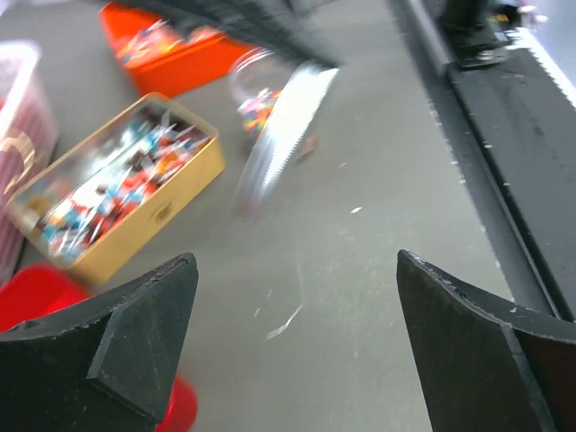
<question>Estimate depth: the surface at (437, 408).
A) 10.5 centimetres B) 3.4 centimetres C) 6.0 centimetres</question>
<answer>A</answer>
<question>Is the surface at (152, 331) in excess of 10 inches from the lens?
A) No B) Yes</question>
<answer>A</answer>
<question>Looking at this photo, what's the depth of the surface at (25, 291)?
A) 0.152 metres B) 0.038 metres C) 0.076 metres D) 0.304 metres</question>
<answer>D</answer>
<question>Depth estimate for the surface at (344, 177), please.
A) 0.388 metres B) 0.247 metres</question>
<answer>A</answer>
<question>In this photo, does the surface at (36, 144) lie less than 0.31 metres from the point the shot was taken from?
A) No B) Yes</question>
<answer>A</answer>
